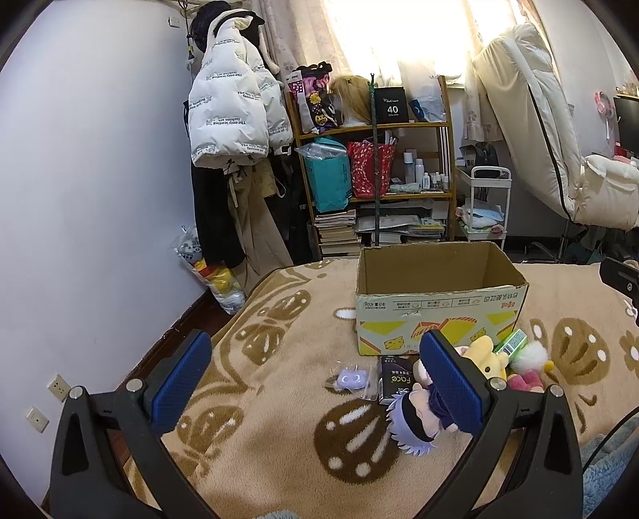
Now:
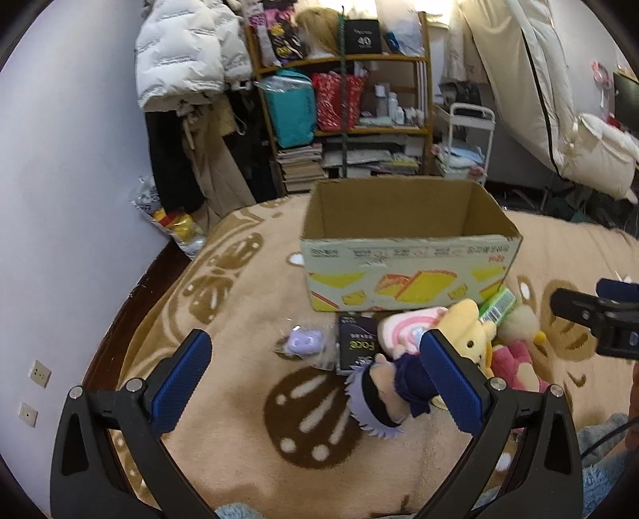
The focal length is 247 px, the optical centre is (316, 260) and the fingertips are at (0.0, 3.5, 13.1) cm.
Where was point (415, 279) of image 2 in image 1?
[443, 325]
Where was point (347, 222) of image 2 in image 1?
[386, 282]
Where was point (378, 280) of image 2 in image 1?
[414, 327]
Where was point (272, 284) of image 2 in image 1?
[322, 333]
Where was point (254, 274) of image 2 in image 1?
[304, 324]
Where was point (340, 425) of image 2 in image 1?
[381, 446]
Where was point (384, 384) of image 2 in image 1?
[420, 404]
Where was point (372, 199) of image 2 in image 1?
[407, 262]
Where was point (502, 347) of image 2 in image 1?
[516, 375]
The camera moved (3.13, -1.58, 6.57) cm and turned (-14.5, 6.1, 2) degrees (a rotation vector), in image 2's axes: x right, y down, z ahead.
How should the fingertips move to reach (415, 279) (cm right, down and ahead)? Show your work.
Same point in image 1: (443, 325)
Lens distortion: too large to triangulate
Estimated depth ≈ 25.0 cm
Right of the camera ≈ 10.7 cm
Down from the camera ≈ 2.1 cm
Offset = (right, down, depth) − fingertips = (10.7, 2.1, 25.0) − (0.0, 3.5, 13.1) = (10.7, -1.4, 11.9) cm
Between the fingers? no
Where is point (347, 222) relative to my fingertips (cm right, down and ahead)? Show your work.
Same point in image 1: (386, 282)
Lens distortion: too large to triangulate
Estimated depth ≈ 37.6 cm
Right of the camera = (x − centre x) × depth ÷ focal length = (347 − 316) × 37.6 ÷ 247 = 4.7 cm
Down from the camera = (y − centre y) × depth ÷ focal length = (222 − 260) × 37.6 ÷ 247 = -5.8 cm
Offset = (right, down, depth) − fingertips = (4.7, -5.8, 37.6) − (0.0, 3.5, 13.1) = (4.7, -9.3, 24.5) cm
Between the fingers? no
